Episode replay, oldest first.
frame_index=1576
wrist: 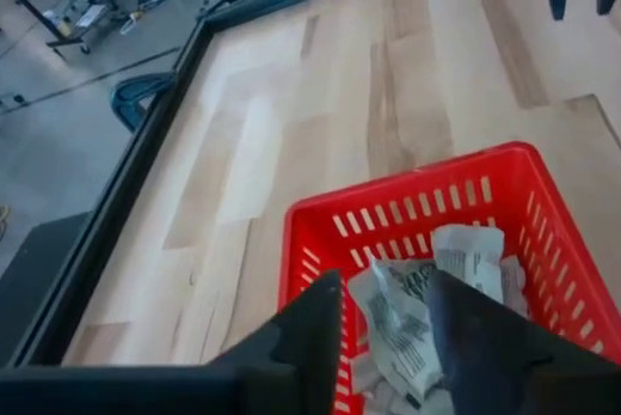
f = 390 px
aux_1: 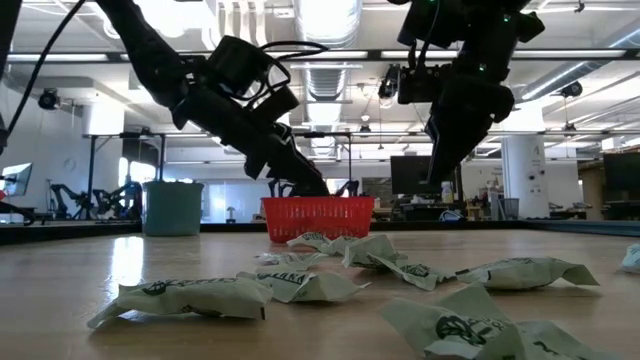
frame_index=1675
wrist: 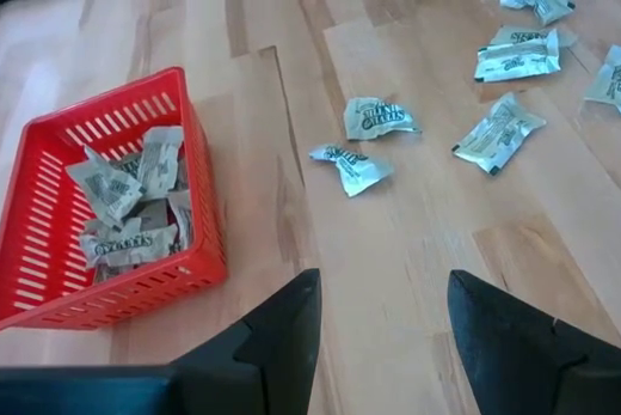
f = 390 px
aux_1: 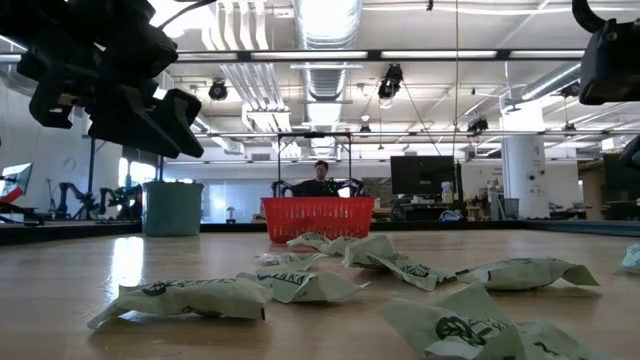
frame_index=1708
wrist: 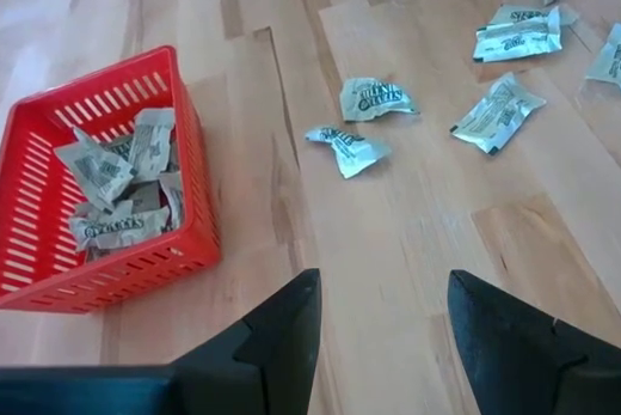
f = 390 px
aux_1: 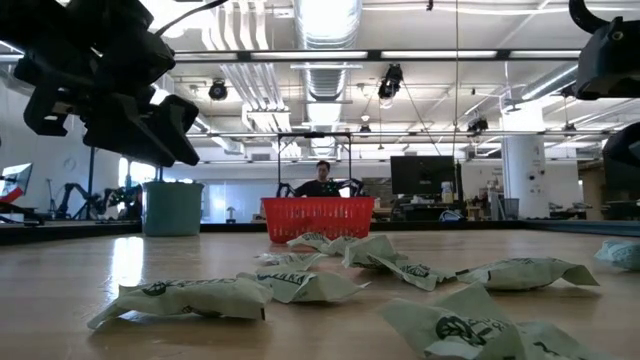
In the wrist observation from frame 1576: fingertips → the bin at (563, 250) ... 6.9cm.
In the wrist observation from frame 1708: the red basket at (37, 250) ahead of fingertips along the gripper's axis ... 9.9cm.
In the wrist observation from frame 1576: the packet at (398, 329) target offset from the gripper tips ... 0.9cm to the right, then 4.1cm down, then 3.7cm forward.
